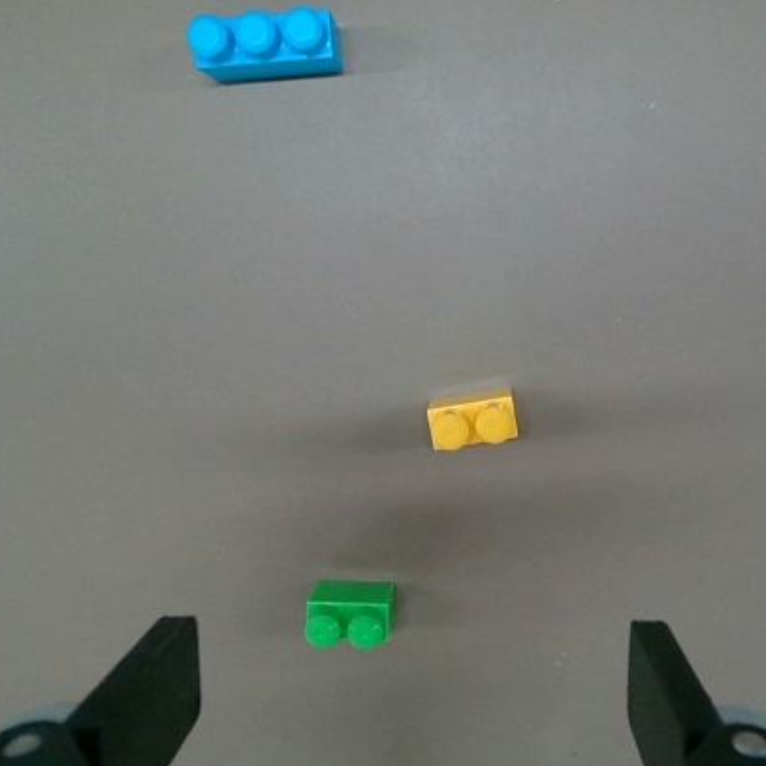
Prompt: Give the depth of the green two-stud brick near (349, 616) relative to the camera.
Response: ~55 cm

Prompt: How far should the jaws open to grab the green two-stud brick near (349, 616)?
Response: ~7 cm

